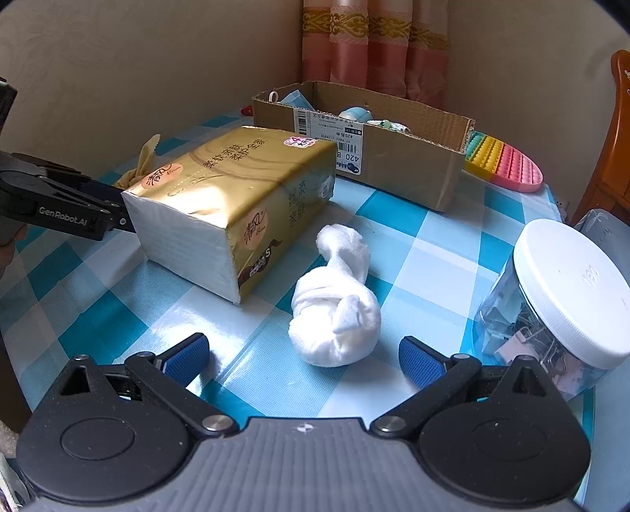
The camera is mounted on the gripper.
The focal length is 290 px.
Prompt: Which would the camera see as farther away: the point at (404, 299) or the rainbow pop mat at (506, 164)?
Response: rainbow pop mat at (506, 164)

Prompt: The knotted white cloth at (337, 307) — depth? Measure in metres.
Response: 0.122

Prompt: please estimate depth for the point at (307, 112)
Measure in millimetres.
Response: 253

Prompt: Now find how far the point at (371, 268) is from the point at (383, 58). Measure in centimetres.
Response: 54.8

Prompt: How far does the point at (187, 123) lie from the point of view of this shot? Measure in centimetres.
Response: 41.0

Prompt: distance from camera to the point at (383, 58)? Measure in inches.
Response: 19.2

